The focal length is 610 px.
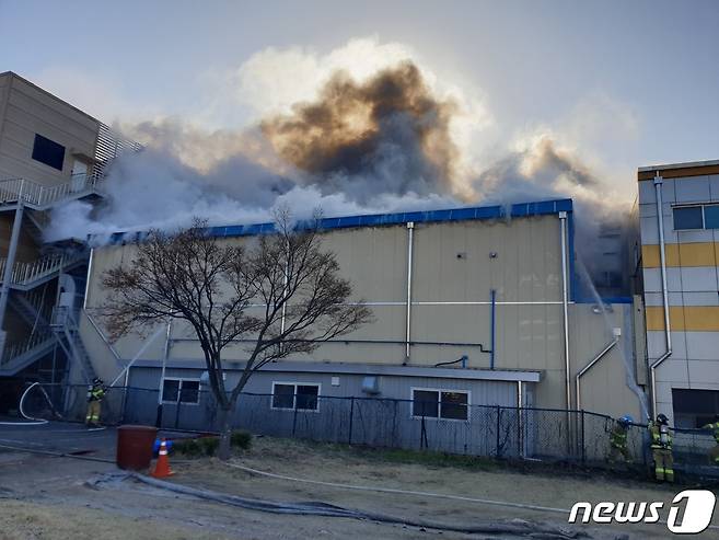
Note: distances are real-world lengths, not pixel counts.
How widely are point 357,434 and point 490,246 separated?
7692mm

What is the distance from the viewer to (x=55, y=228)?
28.4 meters

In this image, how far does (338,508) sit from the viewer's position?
9336 mm

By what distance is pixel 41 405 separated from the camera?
25.6 metres

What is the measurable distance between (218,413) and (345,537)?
14.6 meters

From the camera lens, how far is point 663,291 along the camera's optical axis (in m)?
18.4

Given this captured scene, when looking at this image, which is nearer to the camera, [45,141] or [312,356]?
[312,356]

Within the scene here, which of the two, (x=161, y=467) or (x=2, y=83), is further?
(x=2, y=83)

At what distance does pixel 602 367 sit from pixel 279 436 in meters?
10.4

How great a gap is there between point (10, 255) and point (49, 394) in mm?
6275

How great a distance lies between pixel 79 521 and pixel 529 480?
9.91 m

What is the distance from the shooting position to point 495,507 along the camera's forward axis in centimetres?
1056

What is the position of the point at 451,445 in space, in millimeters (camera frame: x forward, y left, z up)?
(18330, -2753, -5245)

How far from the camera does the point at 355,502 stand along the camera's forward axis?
10429mm

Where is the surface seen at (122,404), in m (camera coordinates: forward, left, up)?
(23.35, 9.06, -5.14)

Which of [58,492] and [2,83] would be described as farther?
[2,83]

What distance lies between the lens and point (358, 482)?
12820 mm

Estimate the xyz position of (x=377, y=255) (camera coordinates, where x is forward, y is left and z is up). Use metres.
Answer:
(22.44, -0.64, 0.52)

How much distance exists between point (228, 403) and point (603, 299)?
39.3 feet

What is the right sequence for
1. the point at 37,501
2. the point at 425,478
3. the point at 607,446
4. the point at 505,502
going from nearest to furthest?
the point at 37,501, the point at 505,502, the point at 425,478, the point at 607,446

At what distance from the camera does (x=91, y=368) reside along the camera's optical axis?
1013 inches

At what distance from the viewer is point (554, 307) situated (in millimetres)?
19568

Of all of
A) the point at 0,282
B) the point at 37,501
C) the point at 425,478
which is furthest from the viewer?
the point at 0,282
